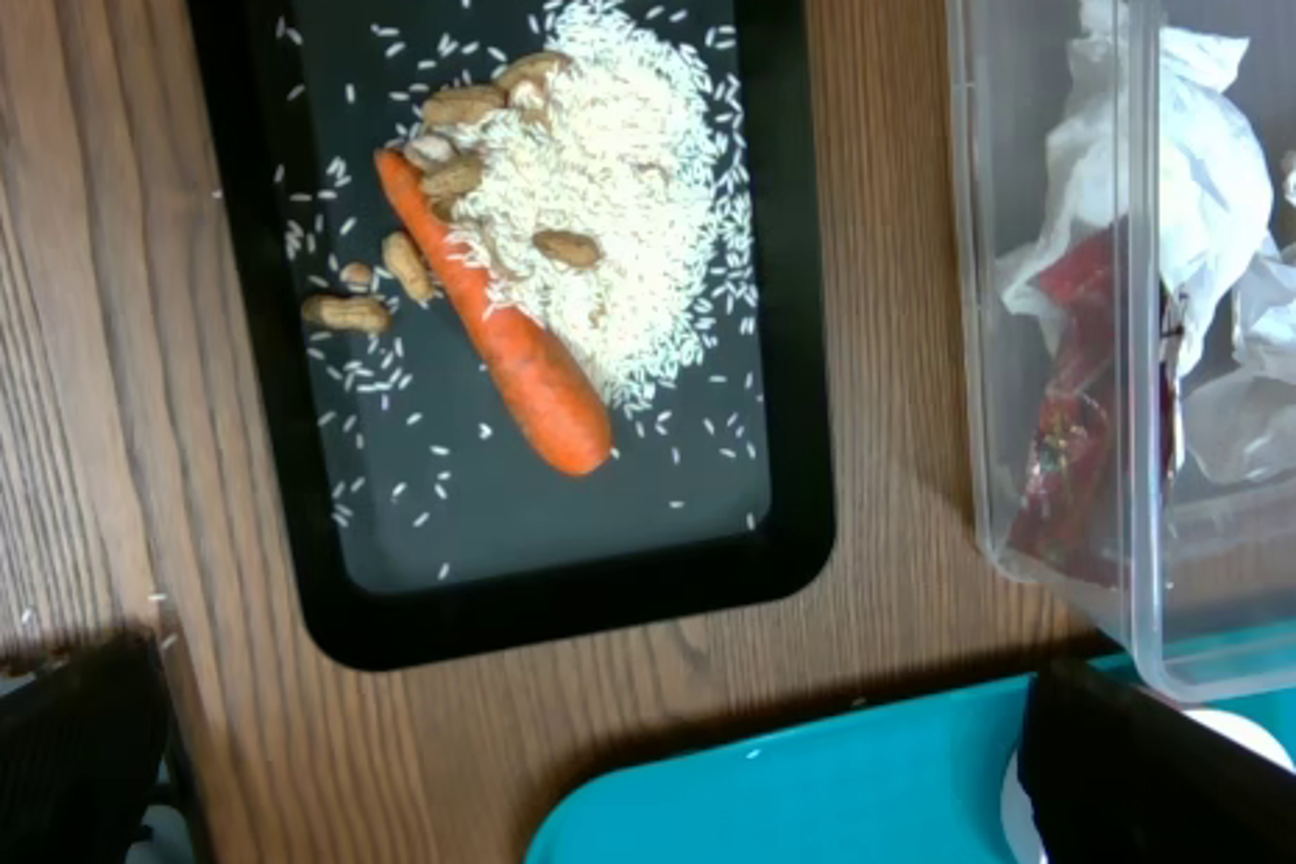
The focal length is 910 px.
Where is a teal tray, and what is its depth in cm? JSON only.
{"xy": [862, 790], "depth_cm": 39.0}
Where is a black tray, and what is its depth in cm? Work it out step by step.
Location: (689, 533)
Opposite edges: (240, 271), (816, 232)
Span in pixels = sqrt((816 - 240)^2 + (271 - 232)^2) = 577 px
True span ≈ 20.5 cm
Depth = focal length * true span / span in pixels = 910 * 20.5 / 577 = 32.3 cm
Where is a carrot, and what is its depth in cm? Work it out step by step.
Location: (553, 402)
Opposite edges: (385, 151), (595, 467)
Span in pixels = sqrt((595 - 385)^2 + (467 - 151)^2) = 379 px
True span ≈ 12.8 cm
Depth = focal length * true span / span in pixels = 910 * 12.8 / 379 = 30.7 cm
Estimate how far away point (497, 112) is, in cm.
29.9
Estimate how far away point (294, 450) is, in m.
0.32
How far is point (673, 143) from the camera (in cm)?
32.0
